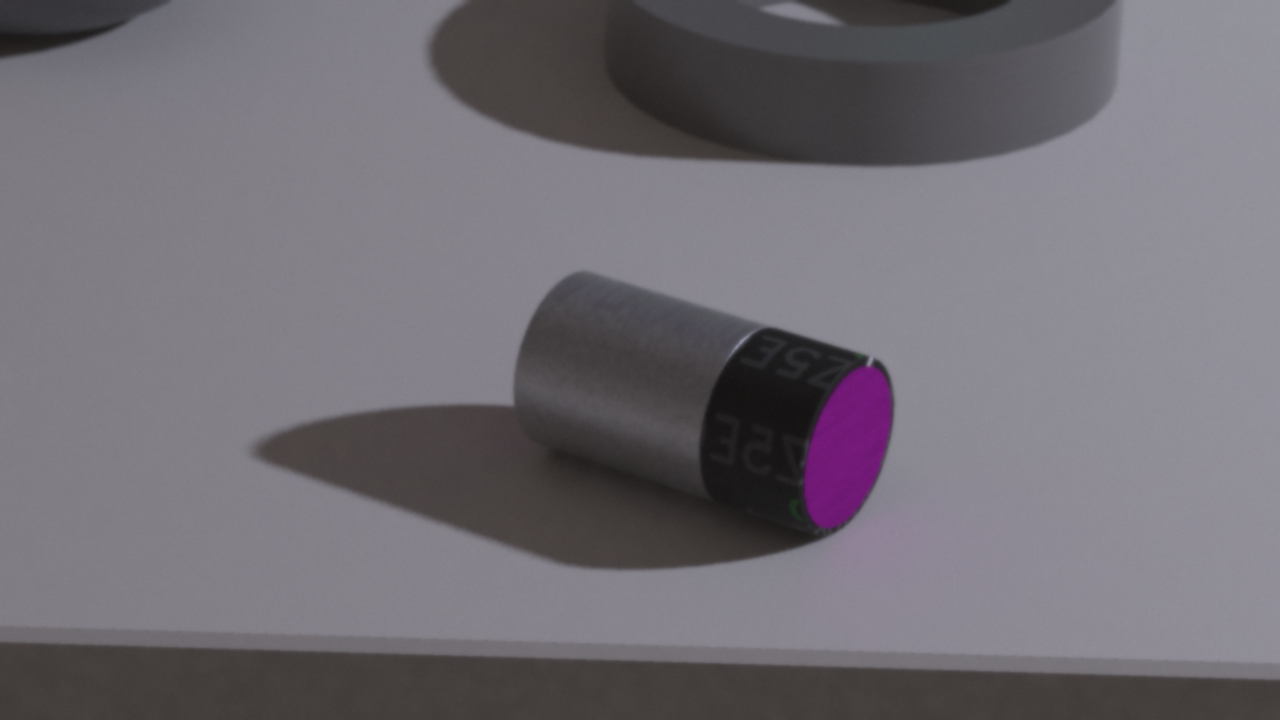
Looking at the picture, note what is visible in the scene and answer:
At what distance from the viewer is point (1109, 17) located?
0.91 meters

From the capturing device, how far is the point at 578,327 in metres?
0.75

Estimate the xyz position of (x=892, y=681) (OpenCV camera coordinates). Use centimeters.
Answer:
(4.3, 5.4, 70.7)

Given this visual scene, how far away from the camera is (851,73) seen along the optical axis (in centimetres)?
87.6

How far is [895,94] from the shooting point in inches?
34.59

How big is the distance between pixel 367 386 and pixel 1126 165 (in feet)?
0.62

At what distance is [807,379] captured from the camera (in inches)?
28.63

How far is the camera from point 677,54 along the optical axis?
0.89 m

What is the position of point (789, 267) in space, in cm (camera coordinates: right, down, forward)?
(3.0, -1.9, 84.1)

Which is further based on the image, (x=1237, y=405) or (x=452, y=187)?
(x=452, y=187)

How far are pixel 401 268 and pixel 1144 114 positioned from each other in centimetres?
17.9

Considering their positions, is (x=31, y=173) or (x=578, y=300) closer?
(x=578, y=300)

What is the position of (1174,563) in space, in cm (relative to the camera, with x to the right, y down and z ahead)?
(9.4, 3.6, 73.5)

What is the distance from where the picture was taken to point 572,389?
0.75 metres

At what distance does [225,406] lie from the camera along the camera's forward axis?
0.78m

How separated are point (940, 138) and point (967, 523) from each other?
6.20 inches

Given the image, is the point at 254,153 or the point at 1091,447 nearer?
the point at 1091,447

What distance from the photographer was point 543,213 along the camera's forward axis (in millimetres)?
862

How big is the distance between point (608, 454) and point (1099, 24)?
20.5cm

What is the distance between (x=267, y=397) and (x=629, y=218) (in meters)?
0.11

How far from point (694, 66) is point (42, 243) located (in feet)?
0.48
